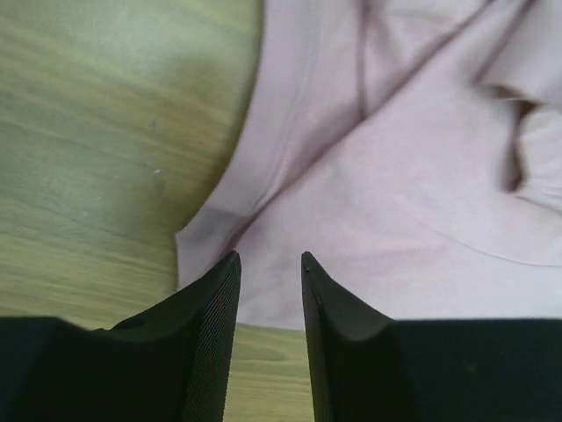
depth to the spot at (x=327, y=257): 19.2 centimetres
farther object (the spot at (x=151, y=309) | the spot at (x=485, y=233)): the spot at (x=485, y=233)
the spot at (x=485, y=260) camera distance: 22.8 centimetres
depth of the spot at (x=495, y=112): 19.1 centimetres
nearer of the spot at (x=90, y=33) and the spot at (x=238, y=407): the spot at (x=90, y=33)
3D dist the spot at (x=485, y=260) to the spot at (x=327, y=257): 11.7 centimetres
